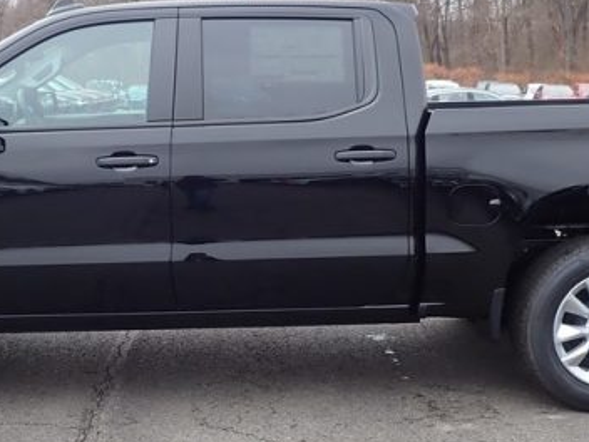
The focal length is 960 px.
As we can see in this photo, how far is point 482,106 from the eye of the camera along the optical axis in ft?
15.4

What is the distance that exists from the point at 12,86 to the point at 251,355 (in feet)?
7.01

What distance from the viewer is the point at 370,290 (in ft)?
15.4

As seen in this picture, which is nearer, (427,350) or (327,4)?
(327,4)

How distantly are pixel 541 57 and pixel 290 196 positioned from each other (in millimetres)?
54615

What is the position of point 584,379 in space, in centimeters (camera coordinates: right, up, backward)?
(138, -76, -474)

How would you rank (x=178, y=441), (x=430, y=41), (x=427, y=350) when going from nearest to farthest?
(x=178, y=441)
(x=427, y=350)
(x=430, y=41)

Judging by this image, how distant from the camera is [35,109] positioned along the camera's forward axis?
451 centimetres

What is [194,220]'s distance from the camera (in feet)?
14.8

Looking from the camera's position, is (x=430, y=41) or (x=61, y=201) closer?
(x=61, y=201)

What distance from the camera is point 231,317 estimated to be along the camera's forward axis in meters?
4.67

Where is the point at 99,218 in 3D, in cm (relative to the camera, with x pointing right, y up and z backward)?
(-92, 1, -445)

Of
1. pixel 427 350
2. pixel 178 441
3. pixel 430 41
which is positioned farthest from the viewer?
pixel 430 41

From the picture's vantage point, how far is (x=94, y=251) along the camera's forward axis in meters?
4.47

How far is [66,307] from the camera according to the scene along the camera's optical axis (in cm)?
452

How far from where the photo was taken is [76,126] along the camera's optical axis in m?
4.48

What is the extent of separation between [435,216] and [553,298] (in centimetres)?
68

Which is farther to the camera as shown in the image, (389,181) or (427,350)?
(427,350)

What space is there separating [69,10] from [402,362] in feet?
8.81

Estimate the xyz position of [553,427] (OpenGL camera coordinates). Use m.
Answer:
(1.20, -0.96, -4.60)

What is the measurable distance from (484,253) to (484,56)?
54.9 m

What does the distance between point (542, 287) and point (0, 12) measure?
205ft

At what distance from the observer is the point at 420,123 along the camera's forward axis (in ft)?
15.2
